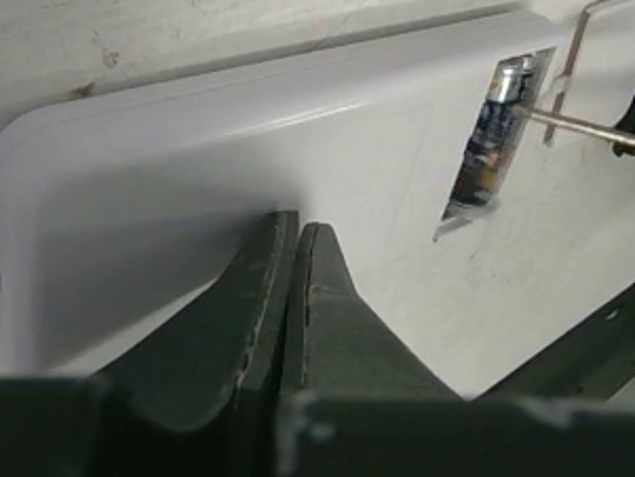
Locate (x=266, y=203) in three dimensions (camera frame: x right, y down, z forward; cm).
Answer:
(-0.9, -0.6, 14.5)

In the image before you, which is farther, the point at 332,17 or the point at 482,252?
the point at 482,252

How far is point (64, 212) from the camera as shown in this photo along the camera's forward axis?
117 millimetres

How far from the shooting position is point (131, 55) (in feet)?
0.419

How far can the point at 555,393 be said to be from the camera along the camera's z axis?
0.443 meters

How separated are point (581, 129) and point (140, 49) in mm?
144

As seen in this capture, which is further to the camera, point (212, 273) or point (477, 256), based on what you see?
point (477, 256)

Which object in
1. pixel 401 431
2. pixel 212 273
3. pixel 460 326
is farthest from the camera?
pixel 460 326

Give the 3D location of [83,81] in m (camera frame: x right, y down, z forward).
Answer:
(-0.036, -0.024, 0.125)

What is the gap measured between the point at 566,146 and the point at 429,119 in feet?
0.366

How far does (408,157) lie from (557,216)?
5.65 inches

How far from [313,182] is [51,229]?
50 millimetres

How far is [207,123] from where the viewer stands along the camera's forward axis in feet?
0.413

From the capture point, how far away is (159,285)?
140 mm

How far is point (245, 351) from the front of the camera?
3.47 inches

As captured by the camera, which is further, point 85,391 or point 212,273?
point 212,273

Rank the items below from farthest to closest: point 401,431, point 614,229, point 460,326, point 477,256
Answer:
point 614,229, point 460,326, point 477,256, point 401,431

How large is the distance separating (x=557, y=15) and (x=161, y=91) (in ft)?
0.396

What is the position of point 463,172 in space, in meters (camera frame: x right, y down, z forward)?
(0.034, -0.016, 0.192)

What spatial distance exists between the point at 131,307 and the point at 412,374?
69 mm

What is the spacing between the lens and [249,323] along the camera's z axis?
0.317 feet

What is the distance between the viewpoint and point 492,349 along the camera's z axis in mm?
333

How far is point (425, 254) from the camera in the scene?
0.786 ft
